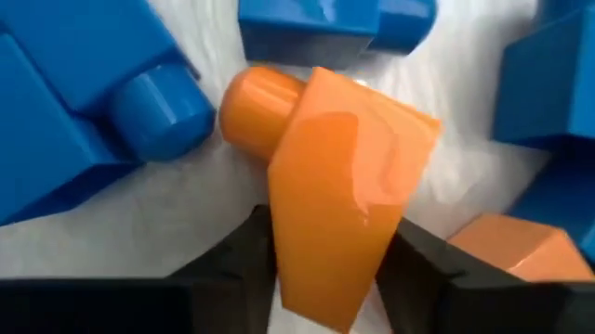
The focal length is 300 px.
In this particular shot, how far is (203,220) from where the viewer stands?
0.11 m

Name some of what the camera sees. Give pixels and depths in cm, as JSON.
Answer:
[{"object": "orange block", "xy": [344, 176], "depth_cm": 7.1}]

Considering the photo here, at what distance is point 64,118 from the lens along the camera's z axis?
0.244 feet

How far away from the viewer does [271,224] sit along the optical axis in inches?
3.30

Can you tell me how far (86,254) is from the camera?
10.5cm

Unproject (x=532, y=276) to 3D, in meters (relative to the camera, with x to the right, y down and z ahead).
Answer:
(0.068, 0.032, 0.086)

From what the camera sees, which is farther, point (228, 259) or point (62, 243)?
point (62, 243)

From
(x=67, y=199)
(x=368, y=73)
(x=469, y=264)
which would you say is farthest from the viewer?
(x=368, y=73)

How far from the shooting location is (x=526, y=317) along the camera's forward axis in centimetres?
4.3

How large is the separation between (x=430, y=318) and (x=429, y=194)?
2.35 inches

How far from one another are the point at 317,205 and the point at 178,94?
4.8 centimetres

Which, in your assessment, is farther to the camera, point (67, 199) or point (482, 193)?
point (482, 193)

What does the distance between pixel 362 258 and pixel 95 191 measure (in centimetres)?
8.7

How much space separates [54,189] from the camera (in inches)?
2.95

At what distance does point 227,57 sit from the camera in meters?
0.11

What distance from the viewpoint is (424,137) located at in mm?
71

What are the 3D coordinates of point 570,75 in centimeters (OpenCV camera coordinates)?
(8.1, -2.7, 8.9)

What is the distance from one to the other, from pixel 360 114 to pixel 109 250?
9.8 centimetres
